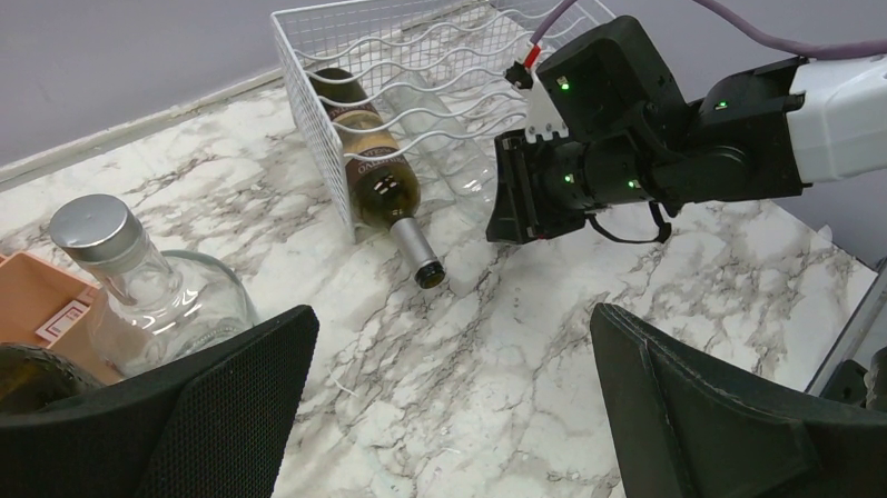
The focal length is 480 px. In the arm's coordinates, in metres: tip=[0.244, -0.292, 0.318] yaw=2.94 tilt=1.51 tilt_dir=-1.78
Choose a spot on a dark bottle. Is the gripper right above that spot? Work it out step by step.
Dark bottle: pixel (40, 378)
Going straight down, the gripper lands at: (416, 497)
Error right in the image ≈ -0.181 m
Error up in the image ≈ 0.012 m
Image right, in the arm's axes = (cos(yaw), sin(yaw)) = (cos(2.94), sin(2.94)) = (-0.980, 0.200)
Image up, in the arm's axes = (-sin(yaw), cos(yaw)) = (-0.200, -0.980)
Move = error right × image right + error up × image up = -0.181 × (-0.980, 0.200) + 0.012 × (-0.200, -0.980) = (0.175, -0.048) m
Target = tip + move = (0.244, -0.292) + (0.175, -0.048) = (0.419, -0.340) m
Length of the move = √(0.175² + (-0.048)²) = 0.181 m
Lined up (within 0.02 m)? 0.181 ≥ 0.02, so no
